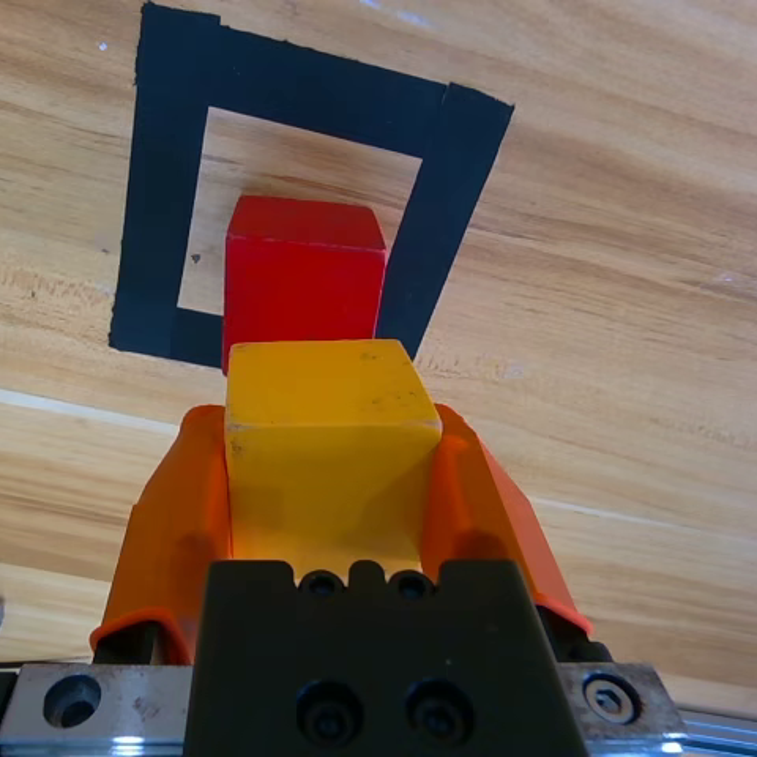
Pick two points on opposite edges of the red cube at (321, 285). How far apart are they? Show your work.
Physical size ≈ 3.9 cm
Opposite edges: (224, 282), (383, 287)
Size in the image = sqrt((383 - 224)^2 + (287 - 282)^2) = 159 px
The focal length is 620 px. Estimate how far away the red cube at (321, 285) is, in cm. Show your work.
Depth = focal length * physical size / size in the image = 620 * 3.9 / 159 = 15.2 cm
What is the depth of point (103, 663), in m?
0.09
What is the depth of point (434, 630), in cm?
7.2
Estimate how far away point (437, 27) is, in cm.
16.0
